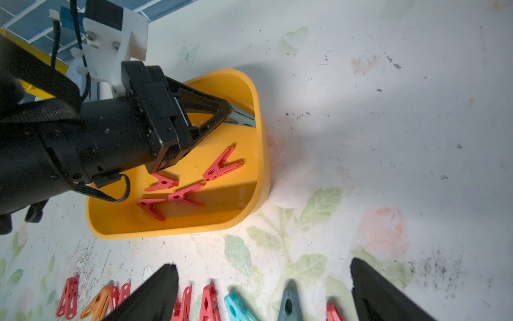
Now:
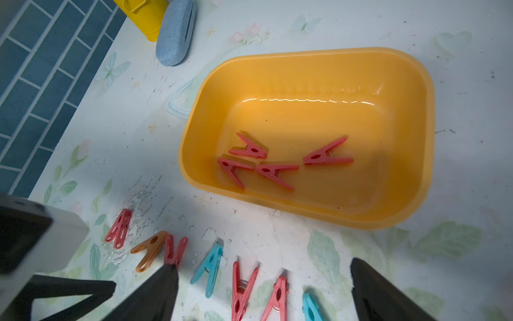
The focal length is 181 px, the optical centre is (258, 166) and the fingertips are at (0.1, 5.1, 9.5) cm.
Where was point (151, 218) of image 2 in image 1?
[96, 277]
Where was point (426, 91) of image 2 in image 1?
[252, 96]
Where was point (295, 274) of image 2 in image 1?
[220, 280]
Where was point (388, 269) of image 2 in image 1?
[285, 246]
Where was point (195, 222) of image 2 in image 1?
[133, 265]
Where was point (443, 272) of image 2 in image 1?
[322, 232]
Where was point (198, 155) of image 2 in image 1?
[112, 206]
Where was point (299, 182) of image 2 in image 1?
[206, 197]
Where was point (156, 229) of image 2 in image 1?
[102, 285]
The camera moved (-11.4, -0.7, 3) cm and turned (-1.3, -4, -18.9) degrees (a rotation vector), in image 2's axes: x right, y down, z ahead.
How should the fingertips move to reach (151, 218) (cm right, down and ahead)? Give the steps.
Same point in image 1: (96, 277)
Lens distortion: small
With the camera's turn undone = (96, 277) rotated by (1.3, 4, 18.9) degrees = (95, 213)
Parallax in x = 95 - 151 = -56 px
Pixels from centre = 95 - 258 = -163 px
Depth = (focal length * move right - pixels from centre * move ahead) / parallax = (181 * (-11.4) - (-163) * 3) / (-56) = (-2063.4 - (-489)) / (-56) = -1574.4 / (-56) = 28.1 cm
Right of the camera ≈ -16.8 cm
Down from the camera ≈ 7.6 cm
Offset = (right, down, depth) - fingertips = (-16.8, 7.6, 28.1) - (0.1, 5.1, 9.5) = (-16.9, 2.5, 18.6) cm
Is that point where the fingertips would close? no
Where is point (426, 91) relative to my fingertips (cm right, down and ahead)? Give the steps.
Same point in image 1: (252, 96)
Lens distortion: small
With the camera's turn undone = (252, 96) rotated by (1.3, 4, 18.9) degrees = (288, 95)
Parallax in x = 288 - 426 = -138 px
Pixels from centre = 288 - 258 = 30 px
Depth = (focal length * move right - pixels from centre * move ahead) / parallax = (181 * (-11.4) - 30 * 3) / (-138) = (-2063.4 - 90) / (-138) = -2153.4 / (-138) = 15.6 cm
Right of the camera ≈ 14.5 cm
Down from the camera ≈ -6.1 cm
Offset = (right, down, depth) - fingertips = (14.5, -6.1, 15.6) - (0.1, 5.1, 9.5) = (14.4, -11.2, 6.1) cm
Is that point where the fingertips would close? no
